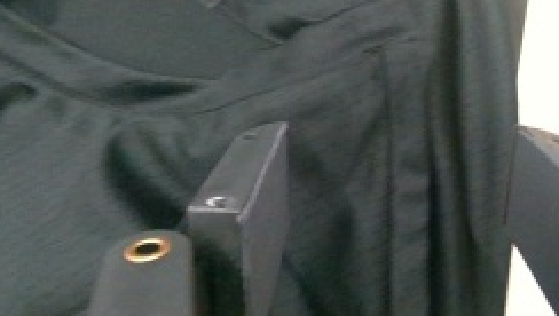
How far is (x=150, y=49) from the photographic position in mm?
146

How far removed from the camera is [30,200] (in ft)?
0.381

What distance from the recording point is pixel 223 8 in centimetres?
15.3

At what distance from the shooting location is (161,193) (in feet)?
0.384

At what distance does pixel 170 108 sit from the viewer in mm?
128

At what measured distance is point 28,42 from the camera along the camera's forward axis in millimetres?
148

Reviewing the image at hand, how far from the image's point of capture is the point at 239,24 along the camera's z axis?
0.483ft

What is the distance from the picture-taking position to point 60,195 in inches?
4.58

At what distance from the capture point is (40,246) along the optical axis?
0.109 metres
